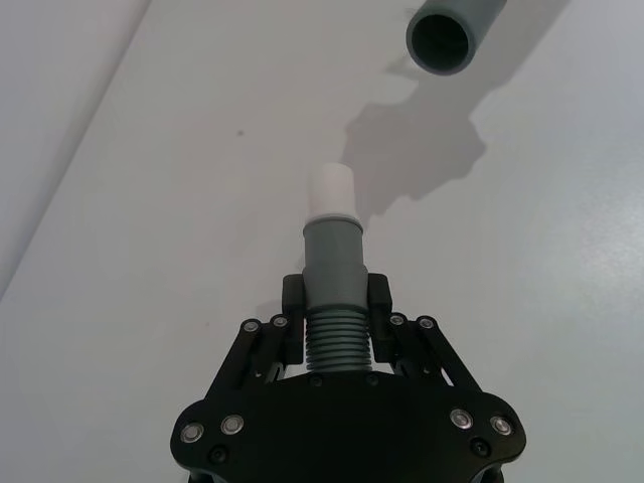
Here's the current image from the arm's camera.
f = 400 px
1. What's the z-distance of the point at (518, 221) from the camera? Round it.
The depth is 10 inches.
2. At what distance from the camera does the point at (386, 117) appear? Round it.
Approximately 12 inches.
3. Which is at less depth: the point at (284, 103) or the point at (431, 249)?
The point at (431, 249) is closer to the camera.
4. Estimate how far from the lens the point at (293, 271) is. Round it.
10 inches from the camera.
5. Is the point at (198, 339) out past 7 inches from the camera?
Yes.
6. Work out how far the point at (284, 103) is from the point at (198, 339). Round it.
They're about 8 inches apart.
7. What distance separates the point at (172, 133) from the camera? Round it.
Close to 12 inches.
